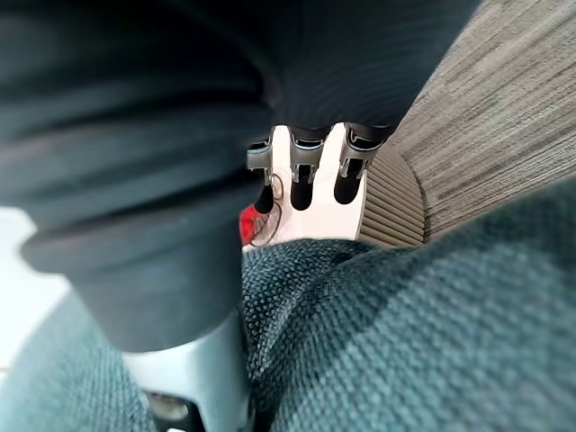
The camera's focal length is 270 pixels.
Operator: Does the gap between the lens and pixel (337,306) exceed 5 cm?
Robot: Yes
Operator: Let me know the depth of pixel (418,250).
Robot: Approximately 7.5 cm
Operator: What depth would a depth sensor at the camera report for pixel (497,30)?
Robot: Approximately 57.5 cm
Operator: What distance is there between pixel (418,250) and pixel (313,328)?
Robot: Approximately 3.7 cm
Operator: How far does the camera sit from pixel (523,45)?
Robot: Approximately 53.1 cm
